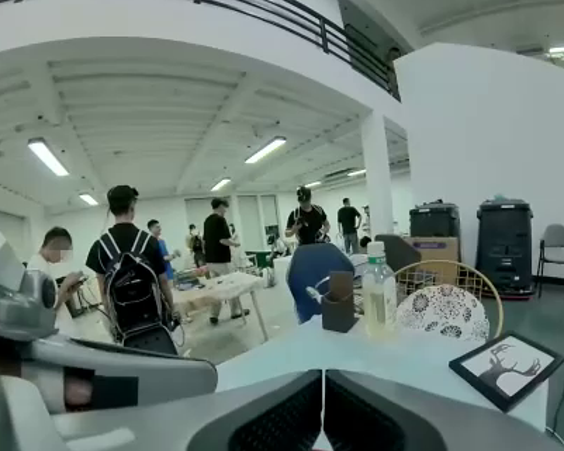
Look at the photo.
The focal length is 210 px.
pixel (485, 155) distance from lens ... 1.904 m.
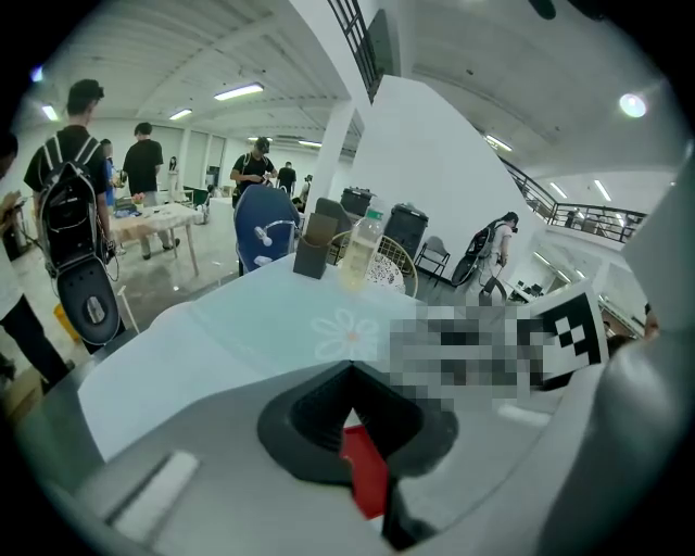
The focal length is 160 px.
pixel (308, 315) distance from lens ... 0.312 m.
